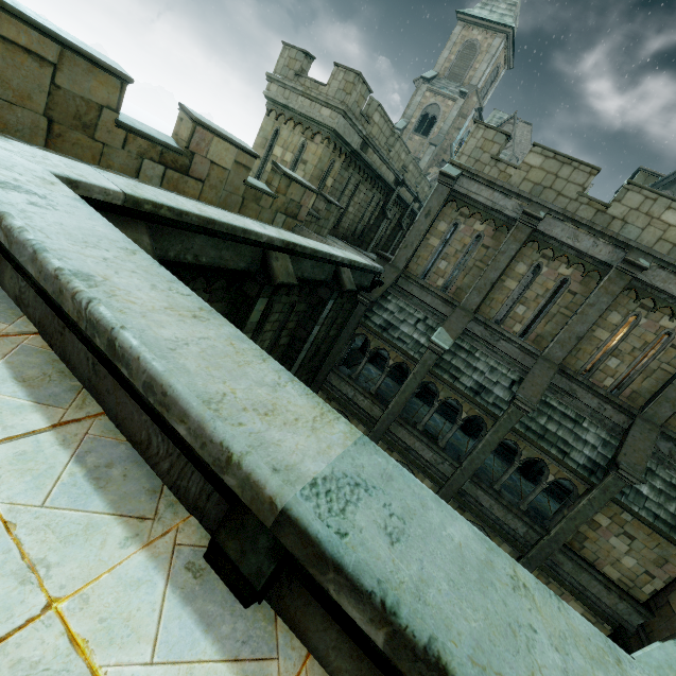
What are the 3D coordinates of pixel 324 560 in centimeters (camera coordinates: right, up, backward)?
(-5, -83, -126)

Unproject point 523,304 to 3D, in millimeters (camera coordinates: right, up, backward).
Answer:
(6546, 1204, -11976)

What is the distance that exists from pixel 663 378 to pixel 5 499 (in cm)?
1460

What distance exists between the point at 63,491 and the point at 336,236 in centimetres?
1820

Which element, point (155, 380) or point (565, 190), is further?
point (565, 190)

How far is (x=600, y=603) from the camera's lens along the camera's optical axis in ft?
34.8

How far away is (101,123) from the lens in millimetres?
6620

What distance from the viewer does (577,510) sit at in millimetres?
10523

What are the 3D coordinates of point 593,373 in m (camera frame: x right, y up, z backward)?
(8.46, -1.15, -11.24)

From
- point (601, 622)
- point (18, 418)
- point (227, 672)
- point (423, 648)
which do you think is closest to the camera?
point (423, 648)

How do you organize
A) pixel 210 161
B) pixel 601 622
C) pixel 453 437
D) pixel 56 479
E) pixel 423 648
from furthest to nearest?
pixel 453 437 > pixel 601 622 > pixel 210 161 > pixel 56 479 > pixel 423 648

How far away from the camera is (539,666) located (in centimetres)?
126

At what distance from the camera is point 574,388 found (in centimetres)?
1150

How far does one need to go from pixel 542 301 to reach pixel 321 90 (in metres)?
11.6

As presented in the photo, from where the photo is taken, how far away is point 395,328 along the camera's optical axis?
42.6 ft

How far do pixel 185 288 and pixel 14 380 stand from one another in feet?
3.65

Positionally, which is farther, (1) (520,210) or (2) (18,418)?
(1) (520,210)

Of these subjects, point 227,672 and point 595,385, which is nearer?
point 227,672

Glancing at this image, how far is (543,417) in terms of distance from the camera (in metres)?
11.2

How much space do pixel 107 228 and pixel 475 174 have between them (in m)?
12.4

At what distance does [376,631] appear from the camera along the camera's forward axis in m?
1.19

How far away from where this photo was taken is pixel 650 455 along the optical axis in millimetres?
10037

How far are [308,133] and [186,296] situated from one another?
557 inches
